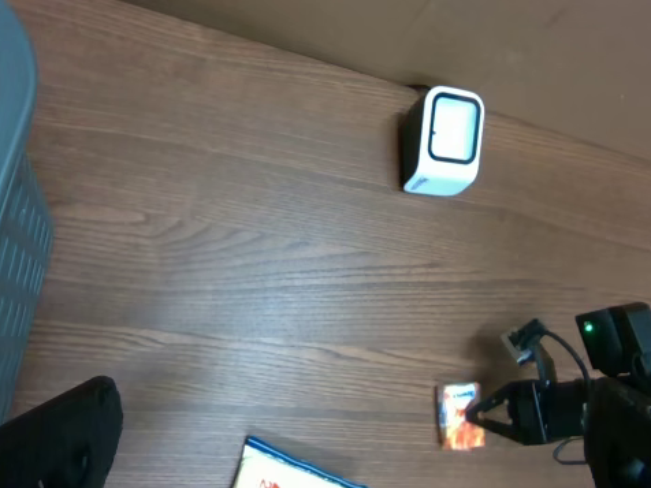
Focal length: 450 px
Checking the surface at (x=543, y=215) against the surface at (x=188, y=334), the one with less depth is the surface at (x=188, y=334).
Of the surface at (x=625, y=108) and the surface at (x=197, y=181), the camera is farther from the surface at (x=625, y=108).
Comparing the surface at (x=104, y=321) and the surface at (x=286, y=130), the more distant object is the surface at (x=286, y=130).
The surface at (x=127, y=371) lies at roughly forty-five centimetres from the camera.
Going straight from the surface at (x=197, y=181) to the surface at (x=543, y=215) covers fifty-two centimetres.
